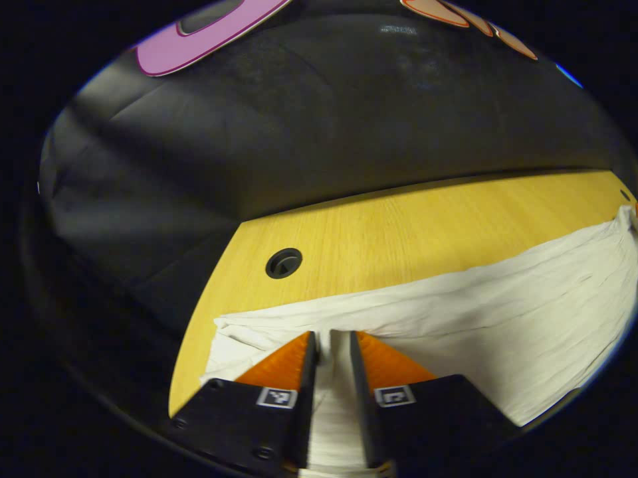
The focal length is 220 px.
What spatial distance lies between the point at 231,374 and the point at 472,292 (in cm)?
20.7

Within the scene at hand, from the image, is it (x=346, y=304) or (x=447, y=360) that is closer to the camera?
(x=447, y=360)

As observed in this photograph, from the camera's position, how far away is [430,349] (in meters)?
0.103

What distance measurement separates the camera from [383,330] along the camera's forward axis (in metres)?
0.123

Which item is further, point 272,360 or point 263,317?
point 263,317

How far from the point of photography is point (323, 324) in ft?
0.464

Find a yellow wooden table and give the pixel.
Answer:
(412, 225)

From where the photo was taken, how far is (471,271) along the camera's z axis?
0.130 m

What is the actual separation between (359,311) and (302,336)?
0.045m

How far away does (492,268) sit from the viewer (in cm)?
12.3

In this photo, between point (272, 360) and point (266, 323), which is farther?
point (266, 323)

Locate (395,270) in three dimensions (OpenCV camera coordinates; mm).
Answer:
(67, 31, 176)

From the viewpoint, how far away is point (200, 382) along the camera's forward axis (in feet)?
0.487

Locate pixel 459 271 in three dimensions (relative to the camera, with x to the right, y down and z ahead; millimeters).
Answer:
(107, 28, 135)

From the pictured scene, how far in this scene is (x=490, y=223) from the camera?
165 millimetres

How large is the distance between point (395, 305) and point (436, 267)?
60mm

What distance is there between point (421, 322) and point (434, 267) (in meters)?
0.064

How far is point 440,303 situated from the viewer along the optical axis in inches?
4.79
